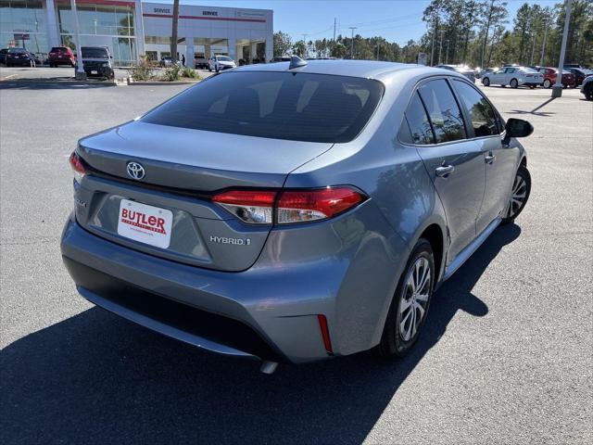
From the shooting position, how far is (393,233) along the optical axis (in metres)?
2.52

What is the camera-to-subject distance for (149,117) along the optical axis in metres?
3.16

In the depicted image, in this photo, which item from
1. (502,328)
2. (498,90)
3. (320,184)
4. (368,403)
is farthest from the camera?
(498,90)

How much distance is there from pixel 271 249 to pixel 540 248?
3.71 m

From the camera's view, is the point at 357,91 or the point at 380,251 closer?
the point at 380,251

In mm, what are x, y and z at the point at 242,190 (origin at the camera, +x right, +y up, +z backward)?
(-230, 135, -2154)

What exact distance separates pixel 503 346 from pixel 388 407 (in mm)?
1034

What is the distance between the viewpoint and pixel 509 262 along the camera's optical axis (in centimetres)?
459

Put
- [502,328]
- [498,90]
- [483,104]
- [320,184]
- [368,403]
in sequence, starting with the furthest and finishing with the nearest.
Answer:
[498,90] → [483,104] → [502,328] → [368,403] → [320,184]

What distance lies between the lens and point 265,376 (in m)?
2.87

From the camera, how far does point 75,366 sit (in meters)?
2.87

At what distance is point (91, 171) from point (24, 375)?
1183 mm

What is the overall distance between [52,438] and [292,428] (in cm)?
111

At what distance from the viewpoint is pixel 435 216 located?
2961mm

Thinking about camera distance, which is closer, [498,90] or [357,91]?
[357,91]

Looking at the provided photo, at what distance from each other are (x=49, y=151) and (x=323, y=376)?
7.63 m

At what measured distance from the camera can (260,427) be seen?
96.7 inches

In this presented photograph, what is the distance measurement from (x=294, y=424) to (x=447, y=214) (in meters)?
1.58

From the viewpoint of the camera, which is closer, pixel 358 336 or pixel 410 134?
pixel 358 336

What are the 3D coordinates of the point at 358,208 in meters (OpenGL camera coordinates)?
(0.28, 0.07, -2.31)

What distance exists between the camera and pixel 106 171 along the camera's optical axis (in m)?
2.54

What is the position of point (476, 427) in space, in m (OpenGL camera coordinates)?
(0.88, -1.01, -2.49)

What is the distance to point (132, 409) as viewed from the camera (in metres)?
2.55
